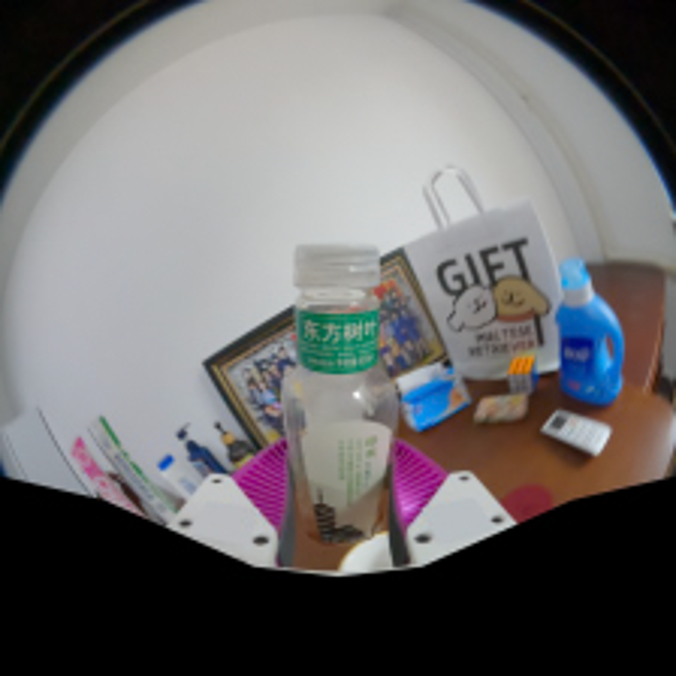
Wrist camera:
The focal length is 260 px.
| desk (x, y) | (499, 484) |
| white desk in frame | False. |
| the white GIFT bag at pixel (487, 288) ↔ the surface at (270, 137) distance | 74.2 cm. |
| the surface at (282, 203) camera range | 65.6 cm. |
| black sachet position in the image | Black sachet not visible. |
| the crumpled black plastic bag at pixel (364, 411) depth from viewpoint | No crumpled black plastic bag in view. |
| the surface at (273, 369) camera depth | 64.8 cm. |
